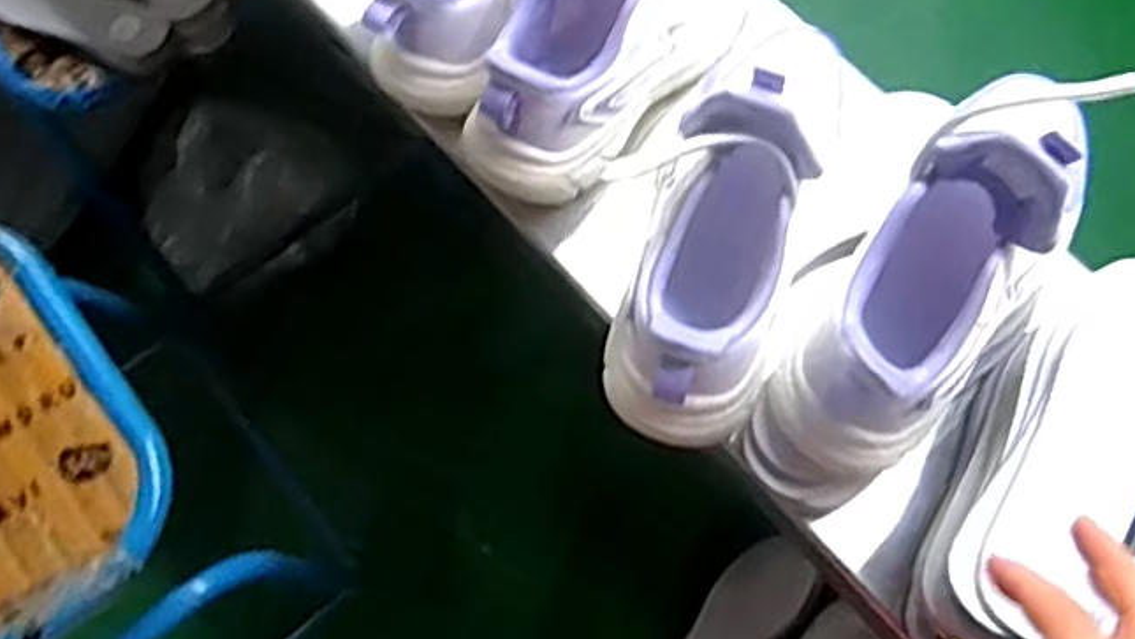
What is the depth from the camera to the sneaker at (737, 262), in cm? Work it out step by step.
Opposite edges: (801, 24), (670, 447)
Actual size across the line of sight ≈ 22.0 cm
Size in pixels = √((801 - 670)² + (447 - 24)²) = 443 px
Focal length ≈ 1000 px
Depth = focal length · actual size / size in pixels = 1000 · 22.0 / 443 = 49.7 cm
